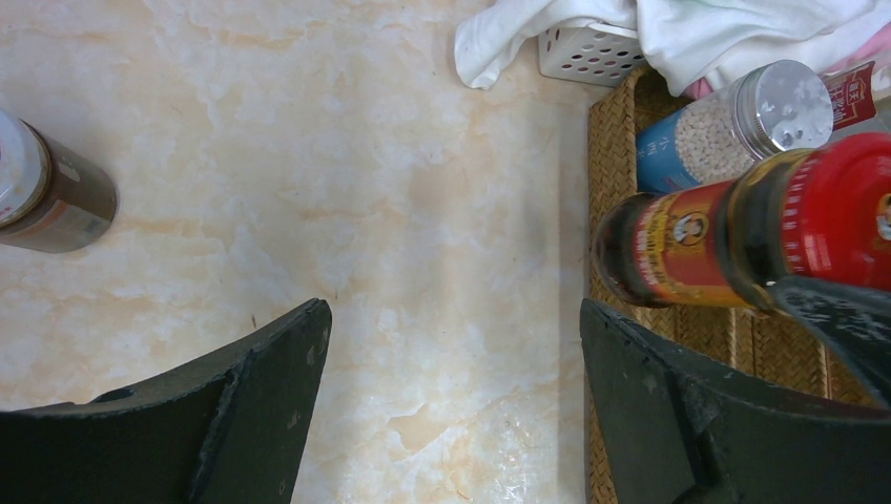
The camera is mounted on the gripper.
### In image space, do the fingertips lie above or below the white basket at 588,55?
Below.

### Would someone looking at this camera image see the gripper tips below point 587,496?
No.

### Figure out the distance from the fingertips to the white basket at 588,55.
About 28.1 centimeters.

